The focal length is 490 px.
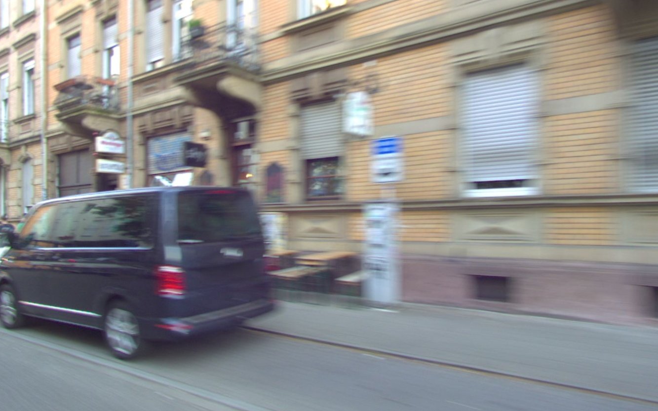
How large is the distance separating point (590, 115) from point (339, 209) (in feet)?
14.0

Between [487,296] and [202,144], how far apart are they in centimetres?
732

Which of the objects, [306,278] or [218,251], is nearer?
[218,251]

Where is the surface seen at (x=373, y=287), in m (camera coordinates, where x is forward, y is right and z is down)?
(8.69, 0.78, 1.40)

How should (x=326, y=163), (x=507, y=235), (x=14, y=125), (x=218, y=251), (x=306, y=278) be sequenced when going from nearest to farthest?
(x=218, y=251) < (x=507, y=235) < (x=306, y=278) < (x=326, y=163) < (x=14, y=125)

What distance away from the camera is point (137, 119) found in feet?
43.5

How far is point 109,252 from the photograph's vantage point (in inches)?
214

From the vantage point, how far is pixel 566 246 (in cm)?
715

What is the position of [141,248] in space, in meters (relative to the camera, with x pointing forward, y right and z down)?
(5.05, -1.97, 0.44)

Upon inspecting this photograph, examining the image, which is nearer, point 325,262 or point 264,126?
point 325,262

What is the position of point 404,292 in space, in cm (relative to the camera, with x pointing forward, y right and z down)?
(831, 125, 142)

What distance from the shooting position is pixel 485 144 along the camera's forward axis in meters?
8.08

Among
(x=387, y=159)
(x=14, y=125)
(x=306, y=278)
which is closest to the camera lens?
(x=387, y=159)

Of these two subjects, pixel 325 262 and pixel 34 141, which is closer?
pixel 325 262

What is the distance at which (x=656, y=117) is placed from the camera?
22.3ft

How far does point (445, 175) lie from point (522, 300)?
221 cm

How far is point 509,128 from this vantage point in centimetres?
787

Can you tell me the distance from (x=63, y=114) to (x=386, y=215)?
10487 mm

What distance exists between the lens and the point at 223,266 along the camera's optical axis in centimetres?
550

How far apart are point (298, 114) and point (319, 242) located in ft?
8.66

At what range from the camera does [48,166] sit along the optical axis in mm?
16432

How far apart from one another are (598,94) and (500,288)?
2.96 metres

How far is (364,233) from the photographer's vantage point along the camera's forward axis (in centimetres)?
908
